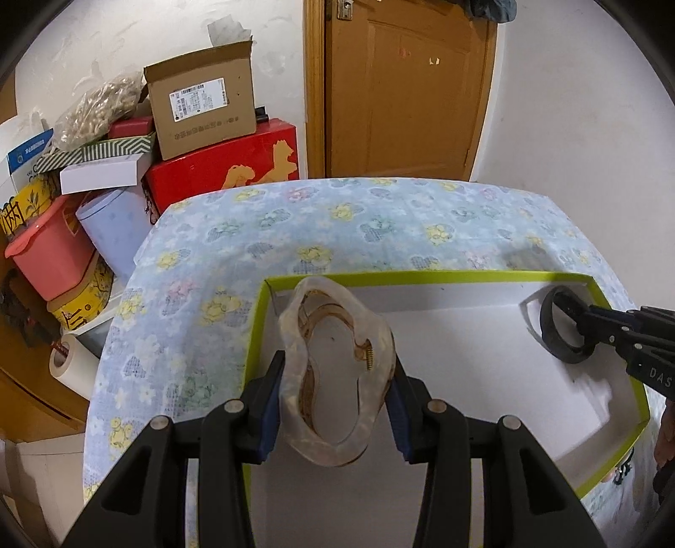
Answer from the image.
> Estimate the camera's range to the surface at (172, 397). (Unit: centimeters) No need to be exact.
12 cm
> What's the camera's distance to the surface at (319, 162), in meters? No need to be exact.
0.82 m
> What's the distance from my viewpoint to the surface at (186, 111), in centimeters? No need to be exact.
41 cm
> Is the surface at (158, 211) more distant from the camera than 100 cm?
no
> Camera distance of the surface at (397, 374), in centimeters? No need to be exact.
9 cm
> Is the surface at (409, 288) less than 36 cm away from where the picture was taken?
yes
